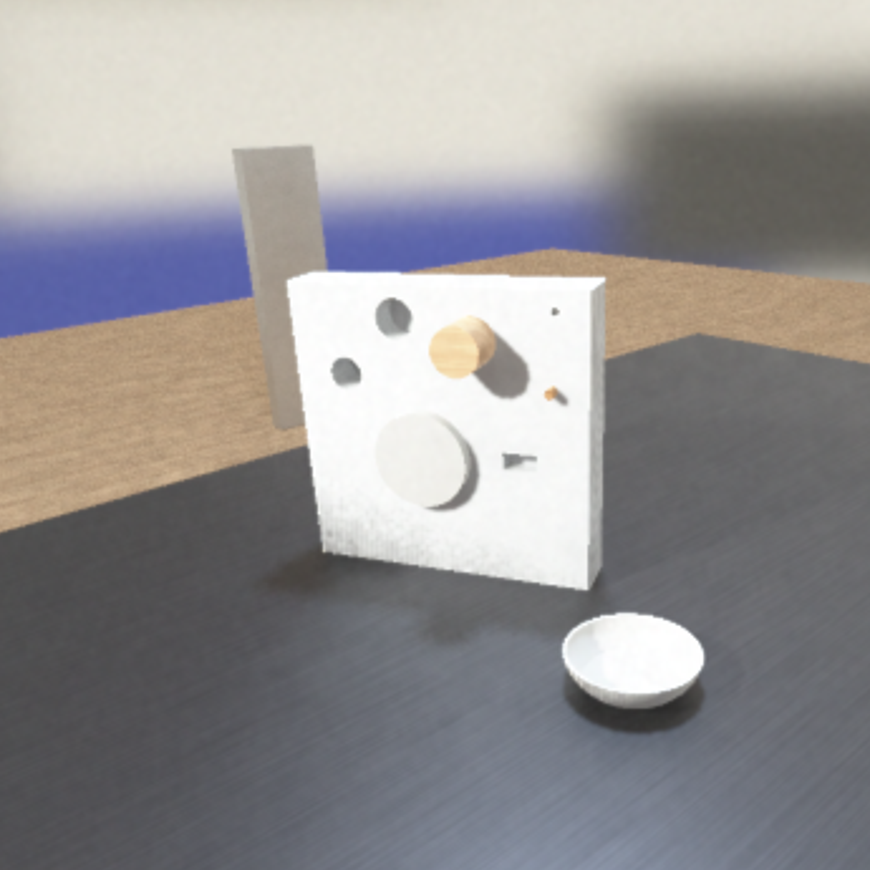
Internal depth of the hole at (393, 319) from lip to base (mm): 17 mm
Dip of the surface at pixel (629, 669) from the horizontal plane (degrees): 0°
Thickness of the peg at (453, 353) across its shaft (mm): 25 mm
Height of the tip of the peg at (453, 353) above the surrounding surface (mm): 23 mm
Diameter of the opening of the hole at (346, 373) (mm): 18 mm
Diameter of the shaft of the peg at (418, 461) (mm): 51 mm
